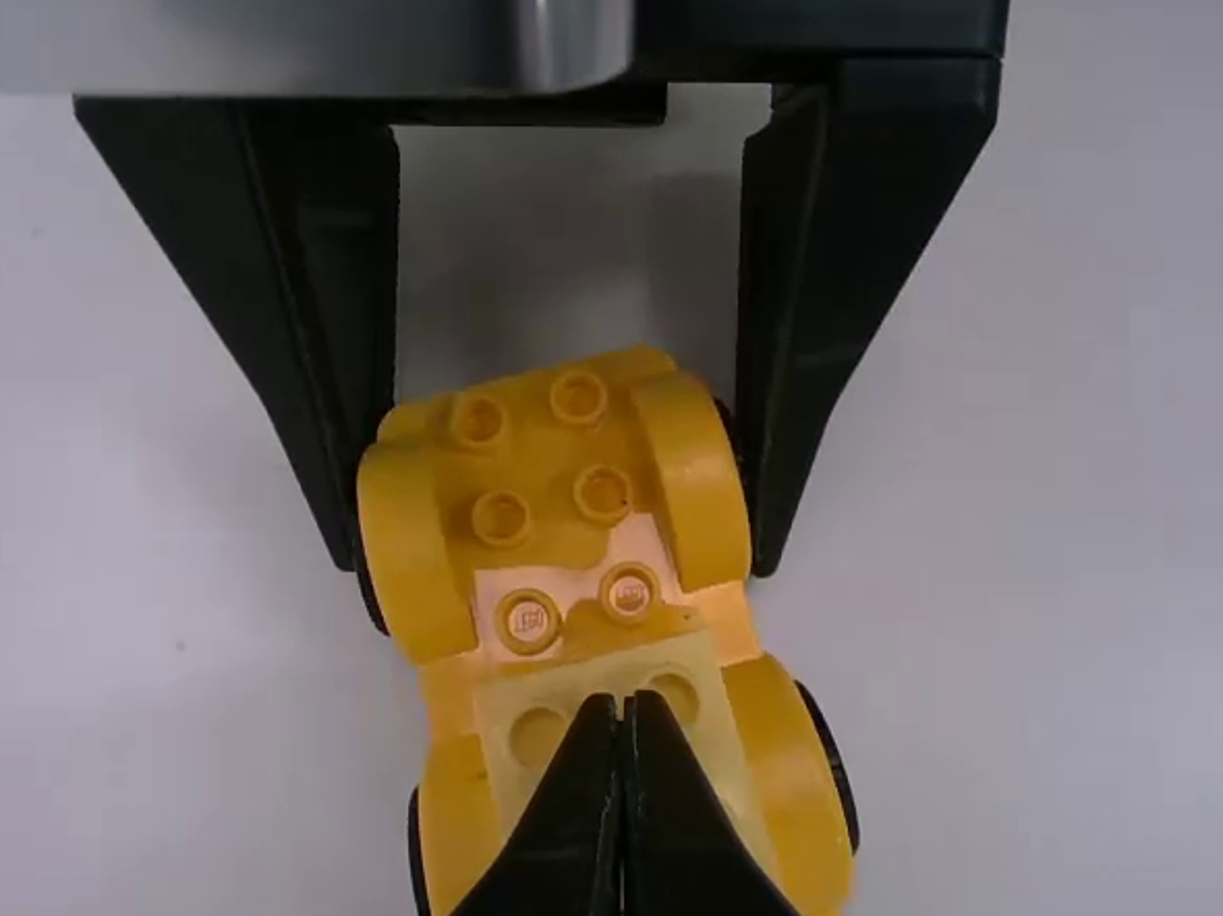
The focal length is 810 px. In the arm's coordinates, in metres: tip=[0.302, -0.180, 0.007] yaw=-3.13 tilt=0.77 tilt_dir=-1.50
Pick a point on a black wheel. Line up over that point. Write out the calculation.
Black wheel: at (821, 728)
Going straight down, the gripper lands at: (635, 729)
Error right in the image: about 0.028 m
Error up in the image: about 0.001 m
Image right, in the arm's axes = (cos(yaw), sin(yaw)) = (cos(-3.13), sin(-3.13)) = (-1.000, -0.012)
Image up, in the arm's axes = (-sin(yaw), cos(yaw)) = (0.012, -1.000)
Move = error right * image right + error up * image up = 0.028 * (-1.000, -0.012) + 0.001 * (0.012, -1.000) = (-0.028, -0.001) m
Target = tip + move = (0.302, -0.180) + (-0.028, -0.001) = (0.274, -0.181) m
Distance to move = sqrt((-0.028)^2 + (-0.001)^2) = 0.028 m
Already lined up (within 0.02 m)? 0.028 >= 0.02, so no
